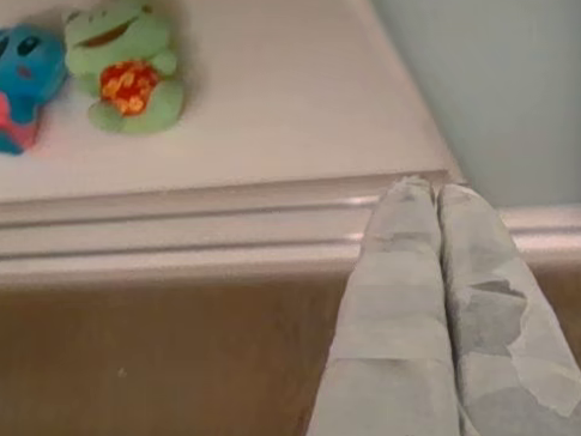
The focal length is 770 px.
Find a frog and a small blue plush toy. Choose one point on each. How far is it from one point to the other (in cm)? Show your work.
Frog: pixel (120, 37), depth ~ 92.9 cm
Small blue plush toy: pixel (18, 83), depth ~ 95.1 cm
Gap in the image plane ~ 14.3 cm
Depth gap = 95.1 - 92.9 = 2.2 cm
Straight-line distance = sqrt(gap in the image plane**2 + depth gap**2) = sqrt(14.3**2 + 2.2**2) = 14.5 cm
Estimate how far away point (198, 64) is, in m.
0.98
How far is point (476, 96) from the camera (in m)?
0.55
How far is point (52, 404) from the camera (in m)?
1.03
